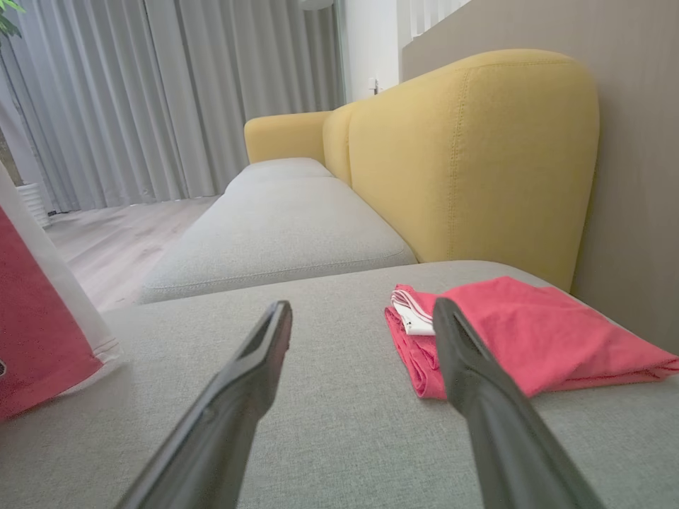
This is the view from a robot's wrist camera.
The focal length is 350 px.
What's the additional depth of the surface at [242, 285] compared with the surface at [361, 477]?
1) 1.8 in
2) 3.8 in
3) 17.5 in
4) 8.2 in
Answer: 3)
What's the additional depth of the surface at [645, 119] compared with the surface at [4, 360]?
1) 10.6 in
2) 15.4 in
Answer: 1)
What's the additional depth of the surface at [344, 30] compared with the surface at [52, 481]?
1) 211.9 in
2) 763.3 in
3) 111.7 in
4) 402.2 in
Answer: 3)
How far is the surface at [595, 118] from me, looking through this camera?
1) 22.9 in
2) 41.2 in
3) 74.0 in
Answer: 1)
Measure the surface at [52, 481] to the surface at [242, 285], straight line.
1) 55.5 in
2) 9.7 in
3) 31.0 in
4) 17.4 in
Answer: 4)
